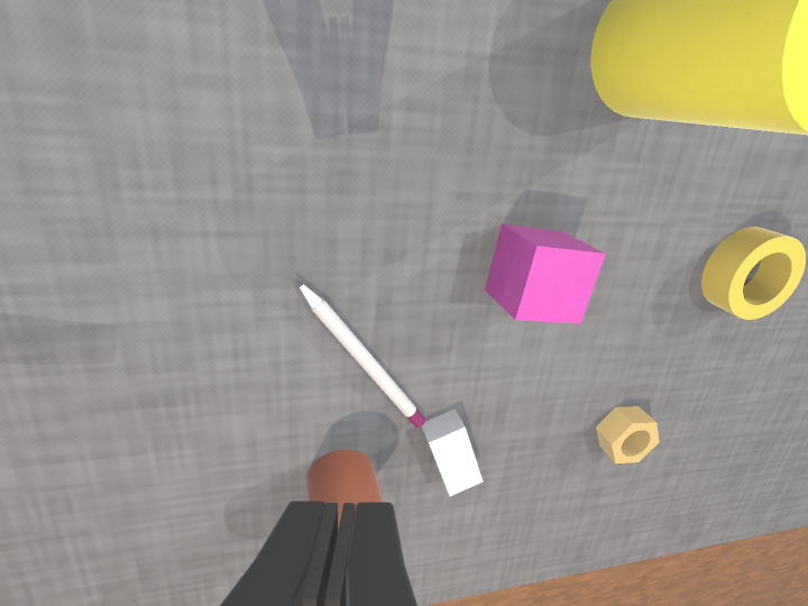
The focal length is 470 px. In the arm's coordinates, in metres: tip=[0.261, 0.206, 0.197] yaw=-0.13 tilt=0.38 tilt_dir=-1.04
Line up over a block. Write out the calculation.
Block: at (542, 274)
Spot straight below the gripper: (302, 287)
Error right in the image ≈ 0.102 m
Error up in the image ≈ 0.011 m
Image right, in the arm's axes = (cos(yaw), sin(yaw)) = (cos(-0.13), sin(-0.13)) = (0.992, -0.130)
Image up, in the arm's axes = (-sin(yaw), cos(yaw)) = (0.130, 0.992)
Move = error right × image right + error up × image up = 0.102 × (0.992, -0.130) + 0.011 × (0.130, 0.992) = (0.103, -0.002) m
Goal = tip + move = (0.261, 0.206) + (0.103, -0.002) = (0.364, 0.204) m
Distance to move = √(0.103² + (-0.002)²) = 0.103 m
Lined up before the move (within 0.02 m)? 0.103 ≥ 0.02, so no
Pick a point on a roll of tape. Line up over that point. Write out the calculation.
Roll of tape: at (767, 278)
Spot straight below the gripper: (302, 287)
Error right in the image ≈ 0.270 m
Error up in the image ≈ -0.014 m
Image right, in the arm's axes = (cos(yaw), sin(yaw)) = (cos(-0.13), sin(-0.13)) = (0.992, -0.130)
Image up, in the arm's axes = (-sin(yaw), cos(yaw)) = (0.130, 0.992)
Move = error right × image right + error up × image up = 0.270 × (0.992, -0.130) + (-0.014) × (0.130, 0.992) = (0.266, -0.049) m
Goal = tip + move = (0.261, 0.206) + (0.266, -0.049) = (0.527, 0.157) m
Distance to move = √(0.266² + (-0.049)²) = 0.270 m
Lined up before the move (within 0.02 m)? 0.270 ≥ 0.02, so no
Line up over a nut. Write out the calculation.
Nut: at (622, 428)
Spot straight below the gripper: (302, 287)
Error right in the image ≈ 0.188 m
Error up in the image ≈ -0.105 m
Image right, in the arm's axes = (cos(yaw), sin(yaw)) = (cos(-0.13), sin(-0.13)) = (0.992, -0.130)
Image up, in the arm's axes = (-sin(yaw), cos(yaw)) = (0.130, 0.992)
Move = error right × image right + error up × image up = 0.188 × (0.992, -0.130) + (-0.105) × (0.130, 0.992) = (0.173, -0.129) m
Goal = tip + move = (0.261, 0.206) + (0.173, -0.129) = (0.434, 0.077) m
Distance to move = √(0.173² + (-0.129)²) = 0.216 m
Lined up before the move (within 0.02 m)? 0.216 ≥ 0.02, so no
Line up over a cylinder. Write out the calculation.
Cylinder: at (706, 62)
Spot straight below the gripper: (302, 287)
Error right in the image ≈ 0.132 m
Error up in the image ≈ 0.094 m
Image right, in the arm's axes = (cos(yaw), sin(yaw)) = (cos(-0.13), sin(-0.13)) = (0.992, -0.130)
Image up, in the arm's axes = (-sin(yaw), cos(yaw)) = (0.130, 0.992)
Move = error right × image right + error up × image up = 0.132 × (0.992, -0.130) + 0.094 × (0.130, 0.992) = (0.143, 0.076) m
Goal = tip + move = (0.261, 0.206) + (0.143, 0.076) = (0.404, 0.282) m
Distance to move = √(0.143² + 0.076²) = 0.162 m
Lined up before the move (within 0.02 m)? 0.162 ≥ 0.02, so no
